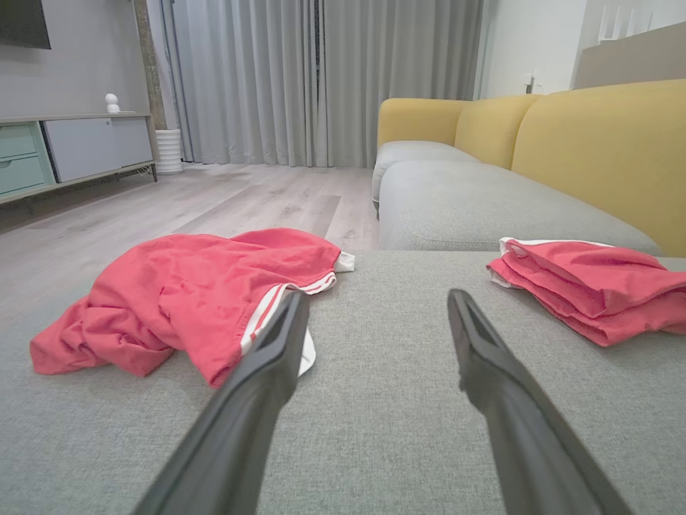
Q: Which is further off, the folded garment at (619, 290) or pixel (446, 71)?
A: pixel (446, 71)
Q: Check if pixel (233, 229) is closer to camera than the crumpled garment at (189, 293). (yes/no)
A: no
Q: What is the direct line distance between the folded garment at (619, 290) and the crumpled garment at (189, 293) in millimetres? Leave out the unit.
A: 340
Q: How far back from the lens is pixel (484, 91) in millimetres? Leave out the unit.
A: 3015
